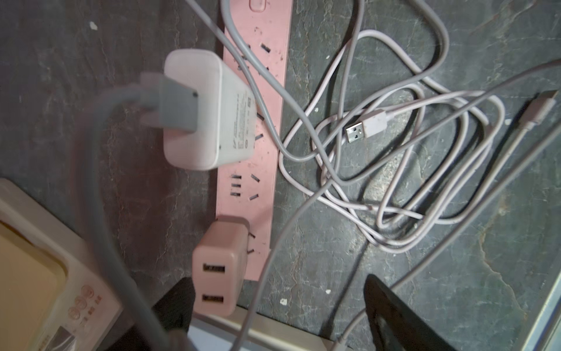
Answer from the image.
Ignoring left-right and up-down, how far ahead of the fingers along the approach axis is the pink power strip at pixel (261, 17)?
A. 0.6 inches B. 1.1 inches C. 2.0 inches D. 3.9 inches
D.

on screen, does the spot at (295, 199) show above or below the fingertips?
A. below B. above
B.

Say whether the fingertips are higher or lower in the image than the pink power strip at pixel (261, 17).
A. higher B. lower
B.

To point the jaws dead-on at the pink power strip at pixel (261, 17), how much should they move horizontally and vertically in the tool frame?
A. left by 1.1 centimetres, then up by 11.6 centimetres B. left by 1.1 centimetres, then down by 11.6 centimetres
A.

